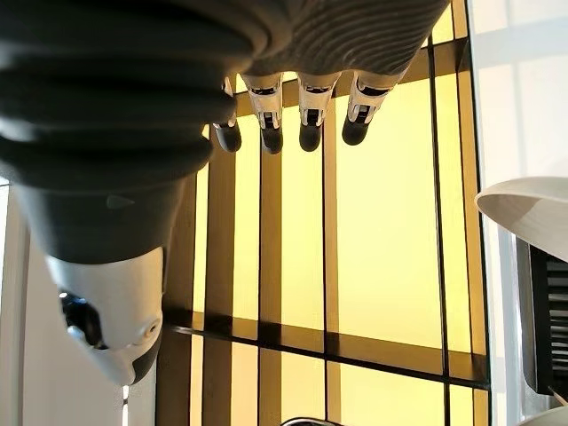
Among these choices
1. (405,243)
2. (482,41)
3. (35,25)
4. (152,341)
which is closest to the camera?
(35,25)

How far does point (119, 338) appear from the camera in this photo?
83 millimetres

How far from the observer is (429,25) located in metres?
0.080

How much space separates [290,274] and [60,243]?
0.908m

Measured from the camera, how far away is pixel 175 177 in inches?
2.58

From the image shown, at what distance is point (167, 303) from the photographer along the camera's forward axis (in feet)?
3.418

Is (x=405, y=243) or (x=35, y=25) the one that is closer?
(x=35, y=25)

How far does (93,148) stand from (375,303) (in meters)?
0.902

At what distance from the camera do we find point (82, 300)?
2.87 inches

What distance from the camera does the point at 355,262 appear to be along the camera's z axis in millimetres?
864

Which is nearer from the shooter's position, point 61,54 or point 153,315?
point 61,54

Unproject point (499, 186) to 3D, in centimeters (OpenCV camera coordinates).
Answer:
(22.0, -3.8, 27.1)

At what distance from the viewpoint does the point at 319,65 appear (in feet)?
0.296

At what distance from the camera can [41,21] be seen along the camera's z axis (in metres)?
0.042

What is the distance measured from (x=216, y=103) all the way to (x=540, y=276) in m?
0.587

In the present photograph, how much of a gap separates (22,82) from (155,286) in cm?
5.5

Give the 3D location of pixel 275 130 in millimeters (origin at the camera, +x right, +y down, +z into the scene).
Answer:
(3, -57, 168)

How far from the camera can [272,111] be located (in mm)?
152

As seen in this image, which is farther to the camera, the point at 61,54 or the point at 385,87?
the point at 385,87

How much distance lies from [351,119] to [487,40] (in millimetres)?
641

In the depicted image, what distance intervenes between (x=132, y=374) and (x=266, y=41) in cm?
10.9

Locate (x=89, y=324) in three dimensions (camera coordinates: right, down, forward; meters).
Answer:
(-0.049, 0.027, 0.077)

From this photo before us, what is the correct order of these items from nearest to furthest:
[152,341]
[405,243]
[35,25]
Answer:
[35,25] → [152,341] → [405,243]
